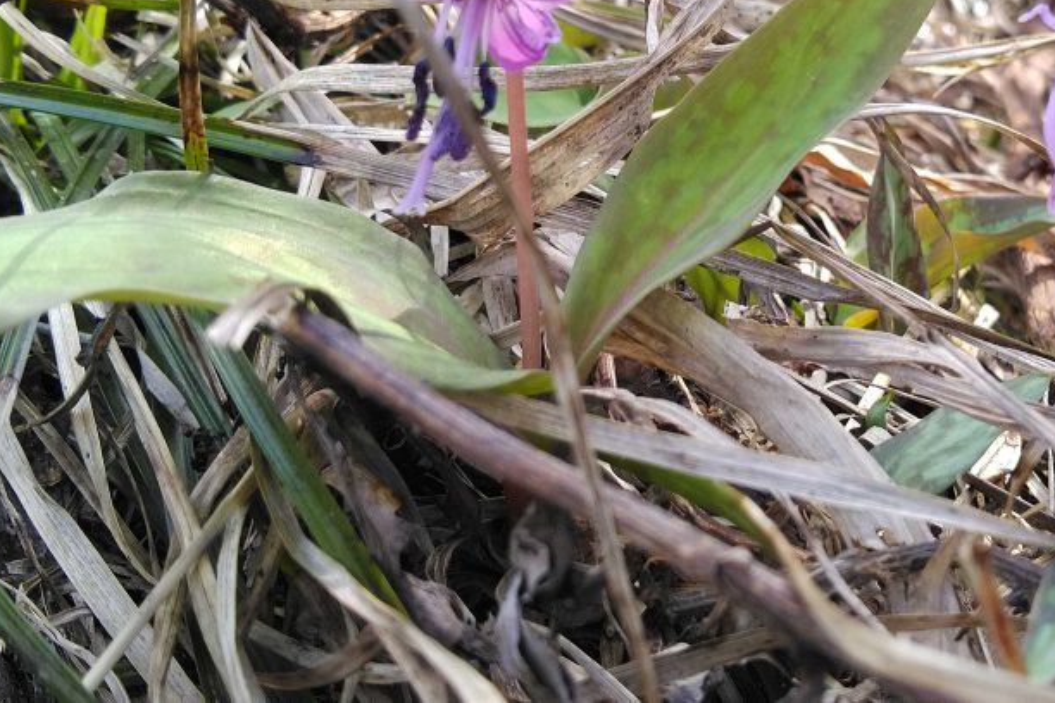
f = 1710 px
Prompt: The broad green leaf at x=774, y=104 from the flower stem at x=528, y=217, distance?
Response: approximately 4 centimetres

